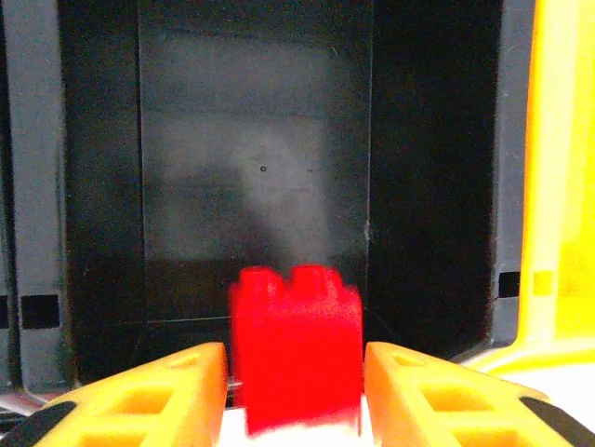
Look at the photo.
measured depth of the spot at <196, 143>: 149 mm
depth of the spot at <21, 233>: 71 mm
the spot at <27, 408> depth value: 77 mm
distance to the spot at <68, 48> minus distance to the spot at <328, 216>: -89 mm
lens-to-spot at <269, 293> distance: 86 mm
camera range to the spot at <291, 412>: 87 mm
